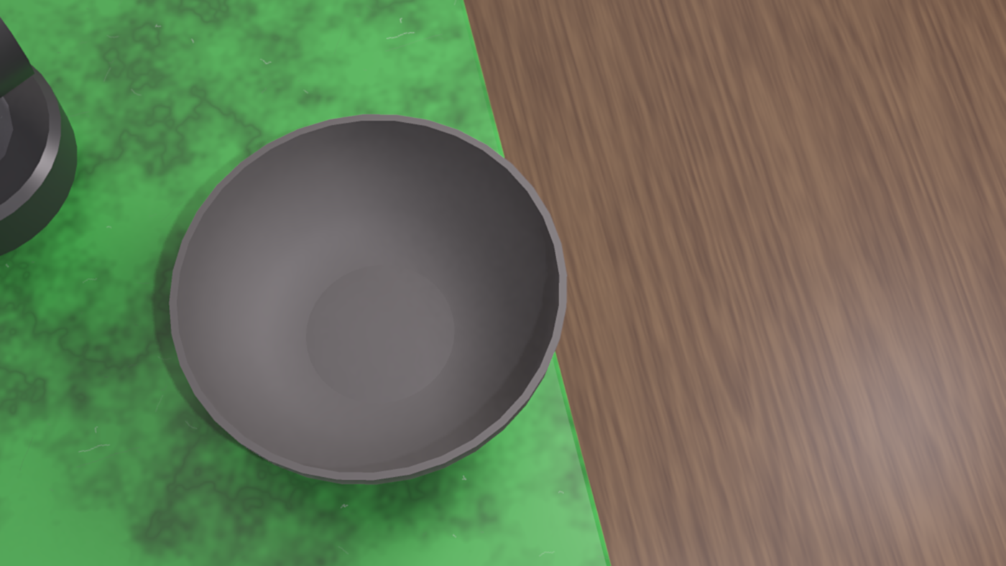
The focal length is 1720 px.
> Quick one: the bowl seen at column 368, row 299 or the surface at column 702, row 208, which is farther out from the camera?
The surface at column 702, row 208.
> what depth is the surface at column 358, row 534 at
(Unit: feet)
2.3 feet.
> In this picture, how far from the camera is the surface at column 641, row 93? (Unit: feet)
5.8 feet.
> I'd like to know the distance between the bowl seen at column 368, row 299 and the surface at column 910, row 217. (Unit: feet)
3.5 feet.
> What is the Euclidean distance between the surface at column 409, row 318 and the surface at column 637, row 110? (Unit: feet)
3.5 feet.
